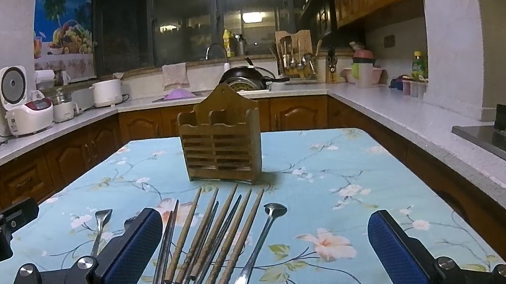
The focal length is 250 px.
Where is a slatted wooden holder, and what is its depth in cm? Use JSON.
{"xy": [219, 134], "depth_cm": 42.3}
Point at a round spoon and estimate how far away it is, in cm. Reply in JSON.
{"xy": [275, 210], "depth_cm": 34.4}
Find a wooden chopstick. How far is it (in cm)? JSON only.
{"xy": [214, 271], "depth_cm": 23.4}
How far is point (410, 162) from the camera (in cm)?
52.4
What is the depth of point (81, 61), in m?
1.705
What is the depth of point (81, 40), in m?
1.667
